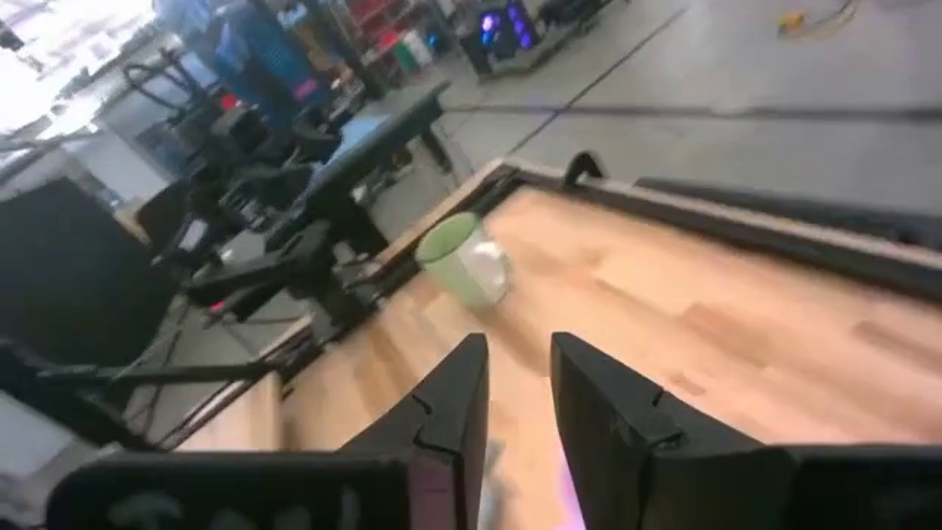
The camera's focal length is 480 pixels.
the green mug at (459, 255) z-depth (millimeters) ... 550
the green mug at (459, 255) left/right from fingers (millimeters; use signs: + is right) ... -26
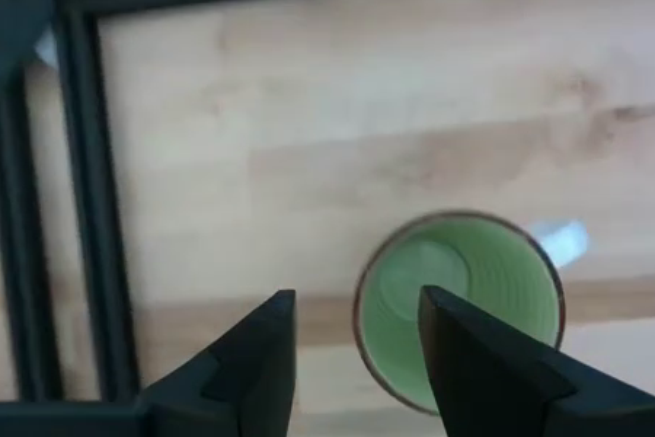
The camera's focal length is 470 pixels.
the green mug at (518, 257) z-depth (millimeters) ... 207
the green mug at (518, 257) left/right from fingers (millimeters; positive means right) ... +81
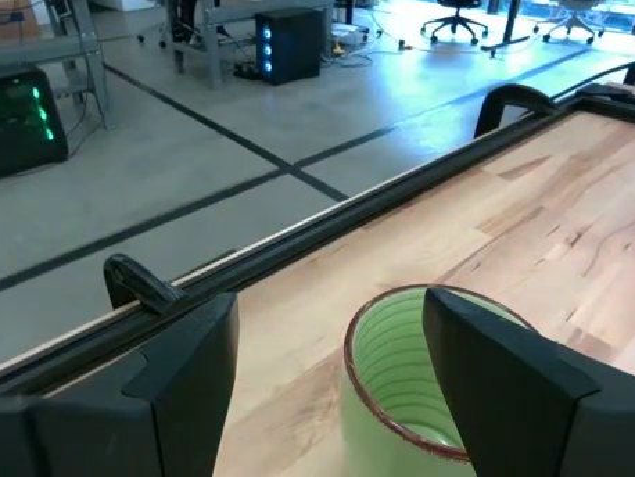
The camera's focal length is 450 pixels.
the green mug at (398, 426) z-depth (millimeters) ... 163
the green mug at (398, 426) left/right from fingers (millimeters; use signs: + is right) ... +30
